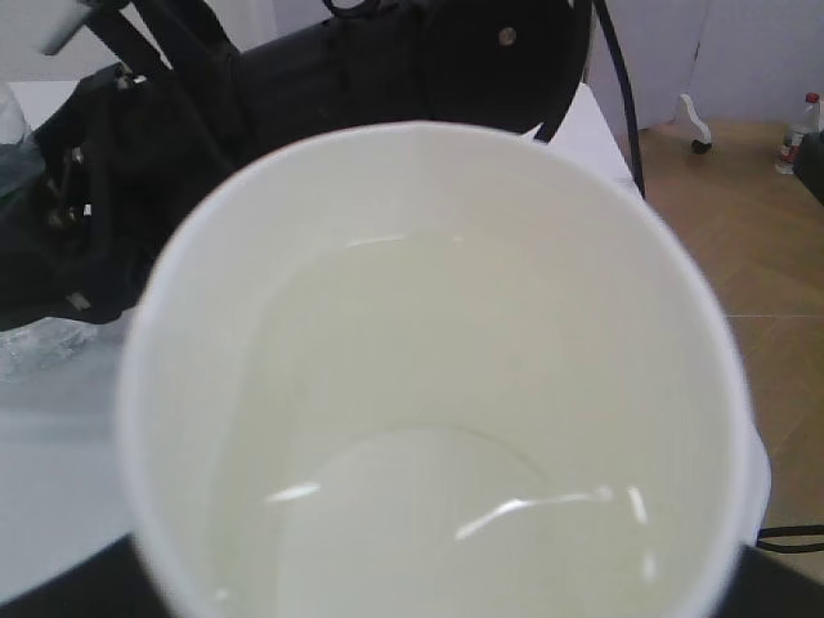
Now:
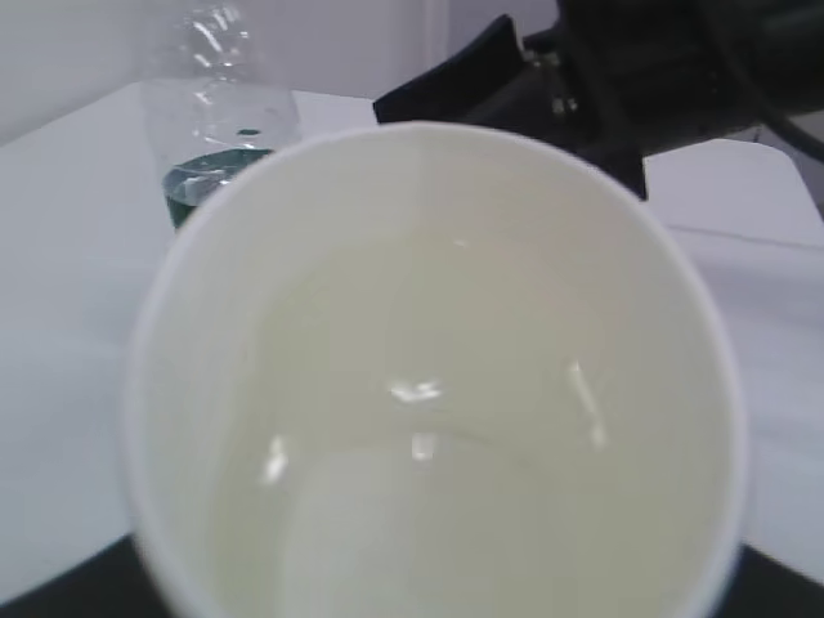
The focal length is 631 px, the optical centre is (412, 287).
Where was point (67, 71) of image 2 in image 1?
out of view
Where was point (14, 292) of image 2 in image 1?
out of view
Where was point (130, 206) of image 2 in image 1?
out of view
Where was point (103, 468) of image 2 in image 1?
out of view
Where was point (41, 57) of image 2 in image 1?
out of view
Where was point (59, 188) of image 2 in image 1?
out of view
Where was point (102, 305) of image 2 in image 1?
out of view
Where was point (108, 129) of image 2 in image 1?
out of view
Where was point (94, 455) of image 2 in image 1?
out of view
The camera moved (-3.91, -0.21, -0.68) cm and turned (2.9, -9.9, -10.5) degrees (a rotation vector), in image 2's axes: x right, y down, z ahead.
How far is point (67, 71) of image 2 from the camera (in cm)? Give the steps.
Same point in image 1: out of view, so can't triangulate
Estimated depth ≈ 56.1 cm
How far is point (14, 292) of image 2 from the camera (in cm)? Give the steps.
Same point in image 1: out of view, so can't triangulate
Estimated depth ≈ 33.7 cm
